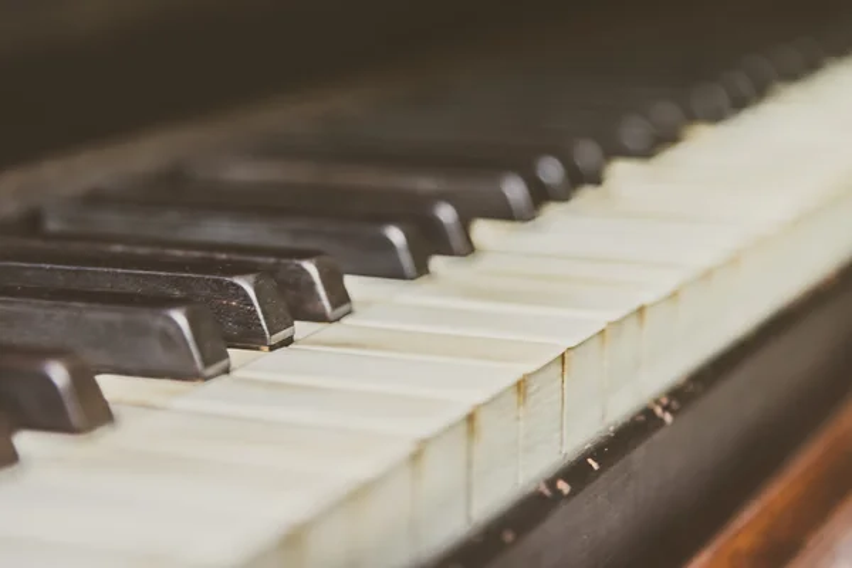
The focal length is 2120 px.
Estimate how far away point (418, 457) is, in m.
0.34
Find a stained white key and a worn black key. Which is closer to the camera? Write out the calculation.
Stained white key: at (446, 385), depth: about 37.2 cm
Worn black key: at (250, 230), depth: about 47.4 cm
Comparison: 37.2 < 47.4
Closer: stained white key
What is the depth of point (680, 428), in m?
0.44
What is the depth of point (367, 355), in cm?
38.9
